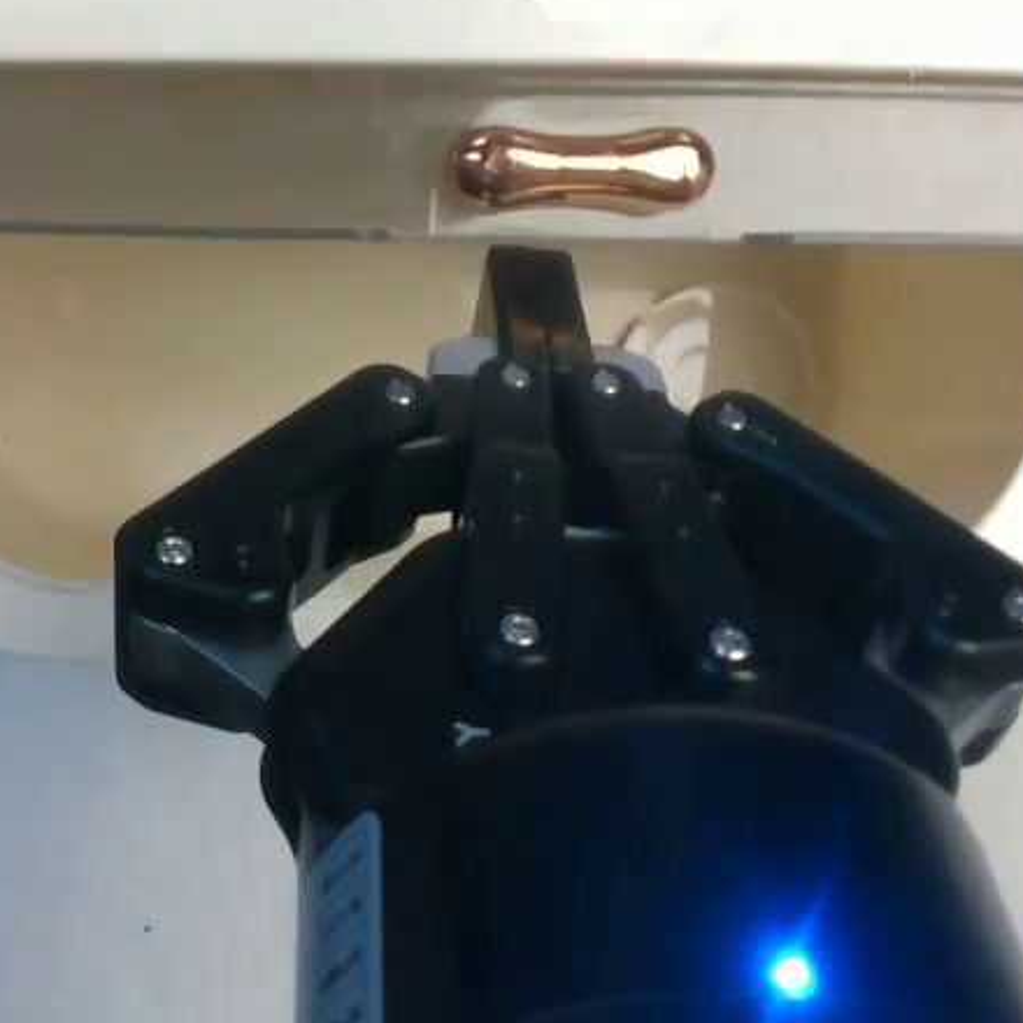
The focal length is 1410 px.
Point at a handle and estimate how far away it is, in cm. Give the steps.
Position in the image: (580, 168)
Opposite edges: (449, 168), (712, 171)
Size in the image = √((712 − 449)² + (171 − 168)²) = 263 px
Actual size ≈ 4.5 cm
Depth = focal length × actual size ÷ size in the image = 1410 × 4.5 ÷ 263 = 24.1 cm
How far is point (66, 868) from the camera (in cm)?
52.0
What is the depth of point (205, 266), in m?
0.51
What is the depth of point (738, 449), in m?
0.18
